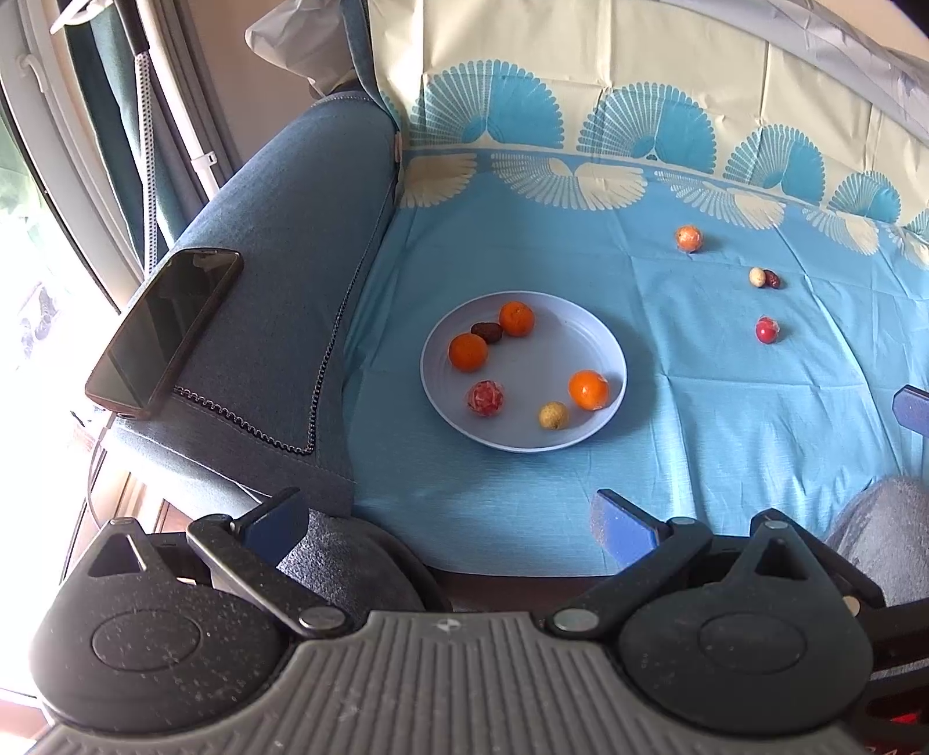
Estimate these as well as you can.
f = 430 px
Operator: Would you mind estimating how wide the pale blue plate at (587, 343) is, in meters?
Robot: 0.20 m
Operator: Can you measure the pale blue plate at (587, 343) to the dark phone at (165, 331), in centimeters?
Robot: 39 cm
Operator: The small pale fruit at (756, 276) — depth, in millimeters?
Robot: 479 mm
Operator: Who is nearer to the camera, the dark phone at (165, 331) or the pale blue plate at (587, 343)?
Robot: The dark phone
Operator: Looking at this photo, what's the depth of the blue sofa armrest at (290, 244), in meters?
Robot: 0.38 m
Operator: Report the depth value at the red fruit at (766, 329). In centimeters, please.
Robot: 42 cm
